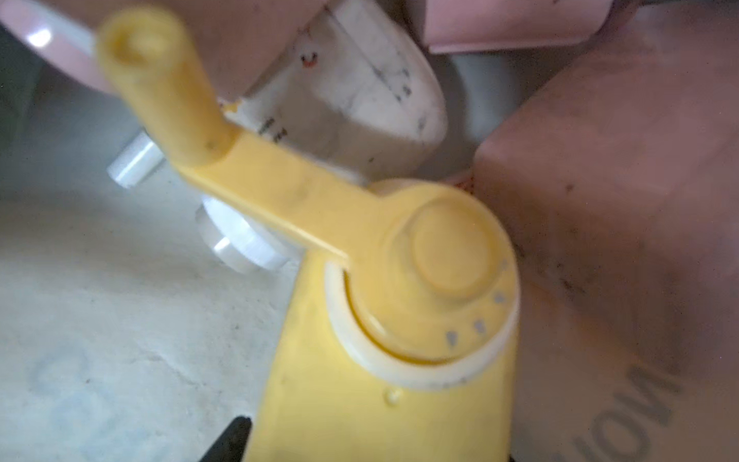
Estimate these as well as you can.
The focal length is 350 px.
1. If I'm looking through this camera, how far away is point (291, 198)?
Approximately 5.7cm.
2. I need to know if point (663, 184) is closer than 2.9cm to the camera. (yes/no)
no
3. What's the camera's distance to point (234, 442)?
The camera is 7.4cm from point (234, 442).
